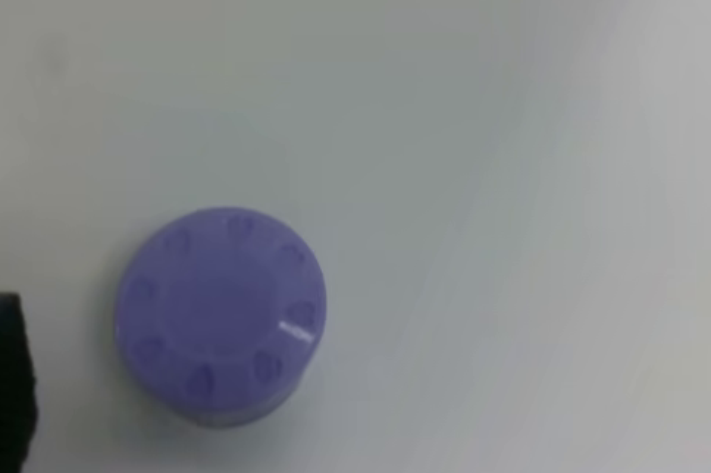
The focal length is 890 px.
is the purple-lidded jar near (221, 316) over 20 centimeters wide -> No
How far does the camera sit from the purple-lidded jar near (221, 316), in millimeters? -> 324 millimeters
